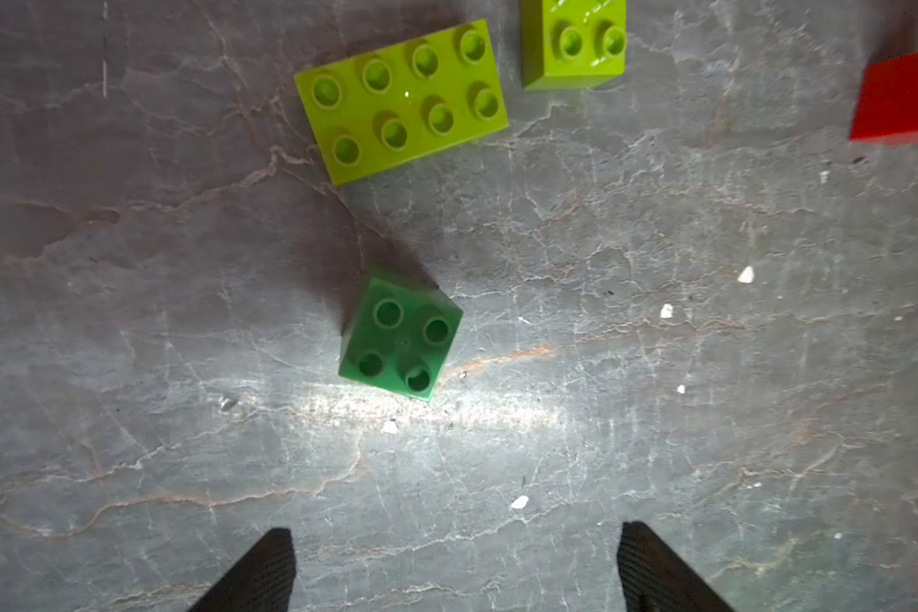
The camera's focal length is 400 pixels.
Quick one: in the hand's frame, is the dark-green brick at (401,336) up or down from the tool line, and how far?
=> I'd say 2.7 centimetres up.
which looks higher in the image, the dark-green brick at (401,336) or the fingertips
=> The dark-green brick at (401,336) is higher in the image.
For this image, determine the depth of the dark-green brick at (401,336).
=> 12.5 centimetres from the camera.
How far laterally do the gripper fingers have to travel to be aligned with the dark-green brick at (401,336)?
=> That's 1.8 centimetres to the left.
